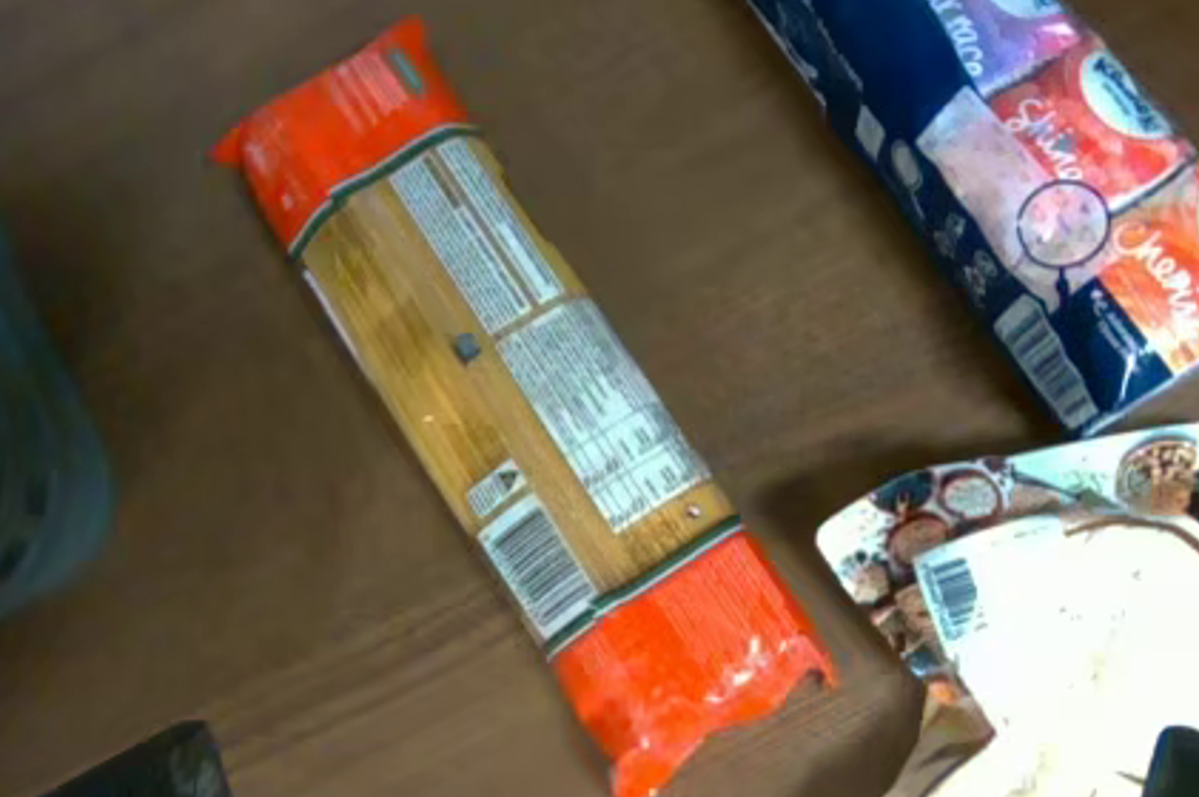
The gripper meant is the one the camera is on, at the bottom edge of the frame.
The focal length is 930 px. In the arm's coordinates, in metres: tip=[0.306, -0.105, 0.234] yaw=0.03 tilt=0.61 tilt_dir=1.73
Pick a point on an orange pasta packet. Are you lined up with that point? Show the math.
Orange pasta packet: at (667, 621)
Going straight down, the gripper lands at: (750, 656)
Gap right in the picture ≈ -0.027 m
Gap up in the picture ≈ 0.011 m
Picture right, in the arm's axes = (cos(yaw), sin(yaw)) = (cos(0.03), sin(0.03)) = (1.000, 0.030)
Picture up, in the arm's axes = (-sin(yaw), cos(yaw)) = (-0.030, 1.000)
Move = gap right × picture right + gap up × picture up = -0.027 × (1.000, 0.030) + 0.011 × (-0.030, 1.000) = (-0.027, 0.010) m
New position = tip + move = (0.306, -0.105) + (-0.027, 0.010) = (0.279, -0.095) m
Length of the move = √((-0.027)² + 0.010²) = 0.029 m
Lined up (within 0.02 m)? 0.029 ≥ 0.02, so no
